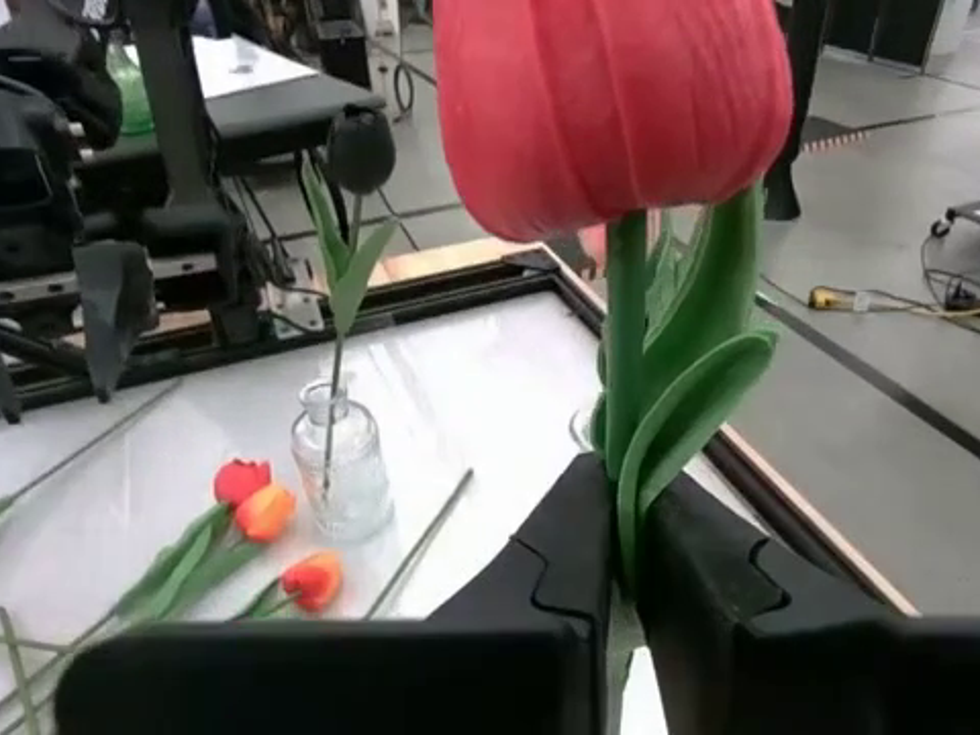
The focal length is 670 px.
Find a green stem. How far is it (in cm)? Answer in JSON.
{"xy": [625, 233], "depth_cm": 8.9}
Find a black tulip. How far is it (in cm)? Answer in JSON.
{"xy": [364, 154], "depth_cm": 34.3}
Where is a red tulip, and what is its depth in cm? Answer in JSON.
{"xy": [617, 99], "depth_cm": 7.7}
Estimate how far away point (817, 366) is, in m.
2.21
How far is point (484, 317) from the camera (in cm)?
80.3
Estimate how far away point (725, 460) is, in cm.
58.2
